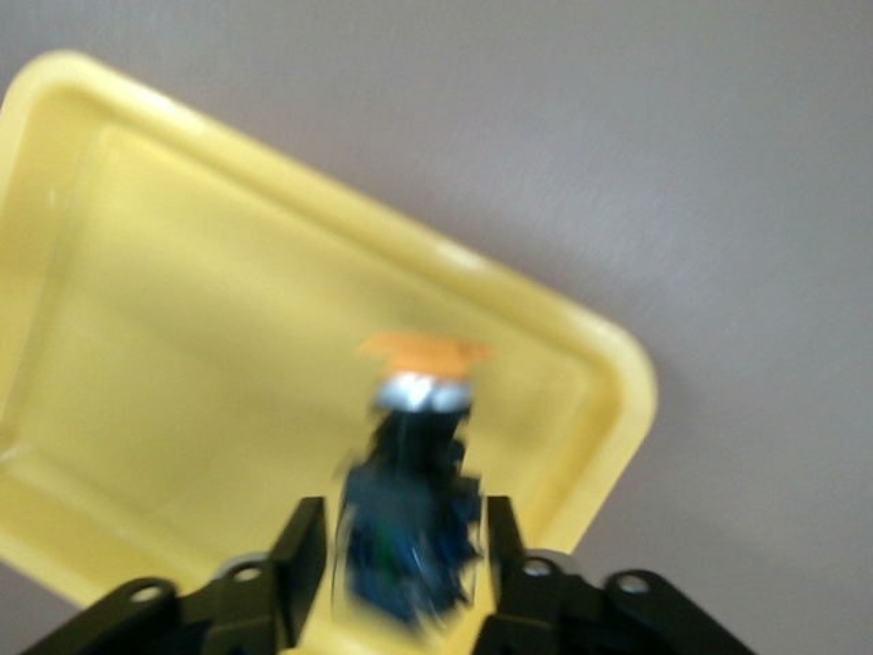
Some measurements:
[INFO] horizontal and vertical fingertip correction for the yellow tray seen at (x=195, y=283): 117 millimetres to the left, then 71 millimetres up
